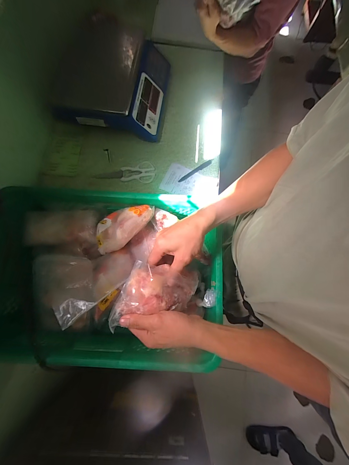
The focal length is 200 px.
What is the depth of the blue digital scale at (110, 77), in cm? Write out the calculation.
Edges: (59, 63), (167, 90)
Real size parallel to the image plane ≈ 36.9 cm
Apparent size = √((167 − 59)² + (90 − 63)²) = 111 px
Distance from the camera = focal length × real size / apparent size = 200 × 36.9 / 111 = 66.5 cm
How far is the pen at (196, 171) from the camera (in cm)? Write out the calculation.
Edges: (178, 181), (212, 160)
Real size parallel to the image plane ≈ 13.4 cm
Apparent size = √((212 − 178)² + (181 − 160)²) = 40 px
Distance from the camera = focal length × real size / apparent size = 200 × 13.4 / 40 = 67.0 cm
